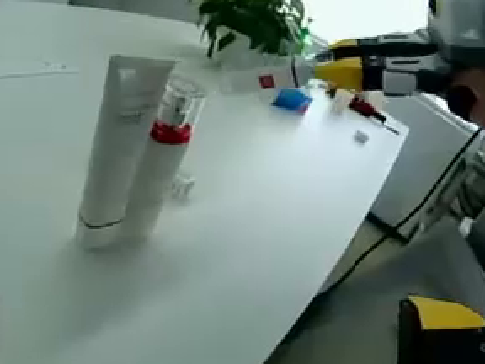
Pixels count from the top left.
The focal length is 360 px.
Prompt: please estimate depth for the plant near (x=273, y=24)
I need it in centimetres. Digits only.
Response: 102.5

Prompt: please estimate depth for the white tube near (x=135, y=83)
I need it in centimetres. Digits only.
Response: 25.0

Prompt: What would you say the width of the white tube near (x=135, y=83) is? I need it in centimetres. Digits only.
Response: 4.0

